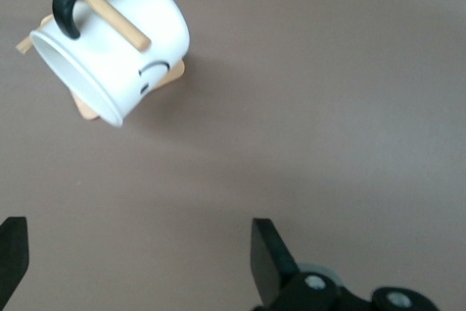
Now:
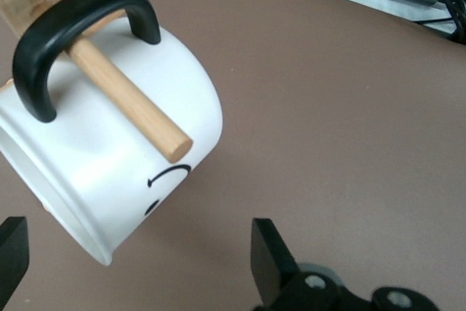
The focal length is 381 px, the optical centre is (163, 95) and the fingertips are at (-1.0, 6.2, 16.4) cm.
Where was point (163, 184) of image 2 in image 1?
[150, 74]
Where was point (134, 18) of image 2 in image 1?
out of view
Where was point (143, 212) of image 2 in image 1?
[139, 91]
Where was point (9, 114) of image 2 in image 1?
[53, 36]
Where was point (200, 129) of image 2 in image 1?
[172, 39]
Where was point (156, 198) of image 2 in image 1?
[145, 82]
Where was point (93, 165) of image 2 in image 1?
[104, 62]
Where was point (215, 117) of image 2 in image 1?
[183, 30]
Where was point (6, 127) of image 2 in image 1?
[52, 44]
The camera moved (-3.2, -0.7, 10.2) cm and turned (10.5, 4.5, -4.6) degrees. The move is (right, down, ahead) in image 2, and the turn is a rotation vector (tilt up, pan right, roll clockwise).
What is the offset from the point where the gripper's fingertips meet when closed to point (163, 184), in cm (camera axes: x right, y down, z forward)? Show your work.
Same point in image 1: (150, 74)
Lens distortion: small
Without the rotation = (150, 74) rotated by (-10.5, -4.5, 4.6) degrees = (119, 142)
Shift in x = 119 - 163 = -44 px
Pixels from centre = 119 - 163 = -44 px
Depth = (focal length * move right - pixels from centre * move ahead) / shift = (381 * (-3.2) - (-44) * 10.2) / (-44) = (-1219.2 - (-448.8)) / (-44) = -770.4 / (-44) = 17.5 cm
Right of the camera = (x - centre x) * depth / focal length = (163 - 163) * 17.5 / 381 = 0.0 cm
Down from the camera = (y - centre y) * depth / focal length = (184 - 95) * 17.5 / 381 = 4.1 cm
From the fingertips = (right, down, depth) - fingertips = (0.0, 4.1, 17.5) - (-1.0, 6.2, 16.4) = (1.0, -2.1, 1.1) cm
Would the fingertips close on that exact spot? no
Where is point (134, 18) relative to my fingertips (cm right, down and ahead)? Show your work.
Same point in image 1: out of view, so can't triangulate
Estimated depth ≈ 15.1 cm
Right of the camera = (x - centre x) * depth / focal length = (134 - 163) * 15.1 / 381 = -1.1 cm
Down from the camera = (y - centre y) * depth / focal length = (18 - 95) * 15.1 / 381 = -3.1 cm
From the fingertips = (right, down, depth) - fingertips = (-1.1, -3.1, 15.1) - (-1.0, 6.2, 16.4) = (-0.1, -9.3, -1.3) cm
Would the fingertips close on that exact spot? no
